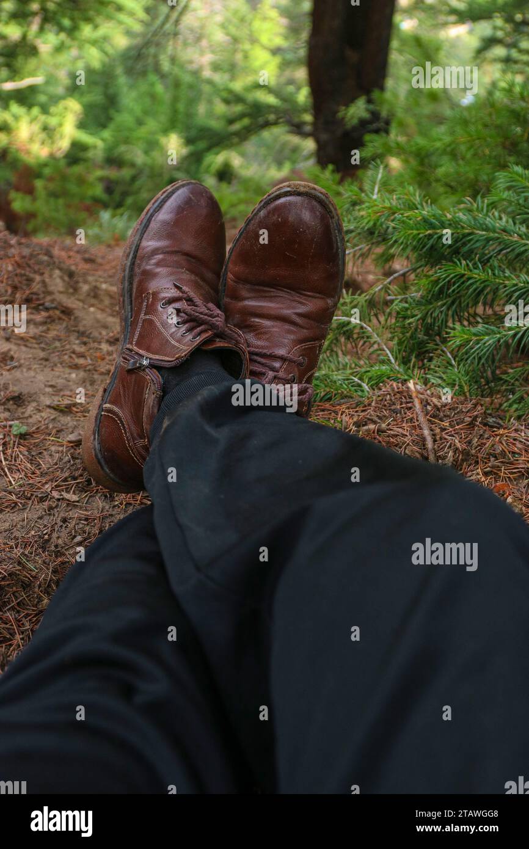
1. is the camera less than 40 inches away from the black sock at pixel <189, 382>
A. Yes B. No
A.
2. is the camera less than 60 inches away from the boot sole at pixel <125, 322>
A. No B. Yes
B.
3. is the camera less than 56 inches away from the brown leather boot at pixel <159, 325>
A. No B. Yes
B.
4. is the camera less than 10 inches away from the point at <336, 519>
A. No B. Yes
A.
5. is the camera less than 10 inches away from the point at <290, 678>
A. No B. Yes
A.
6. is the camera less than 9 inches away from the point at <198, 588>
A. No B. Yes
A.
